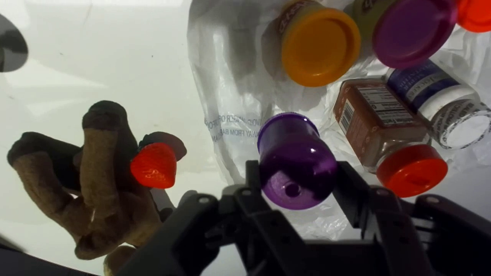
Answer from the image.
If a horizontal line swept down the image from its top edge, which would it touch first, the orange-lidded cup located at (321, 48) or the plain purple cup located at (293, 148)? The orange-lidded cup
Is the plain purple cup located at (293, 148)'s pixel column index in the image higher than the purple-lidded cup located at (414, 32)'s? No
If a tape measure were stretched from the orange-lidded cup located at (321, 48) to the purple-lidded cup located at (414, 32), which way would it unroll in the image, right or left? Right
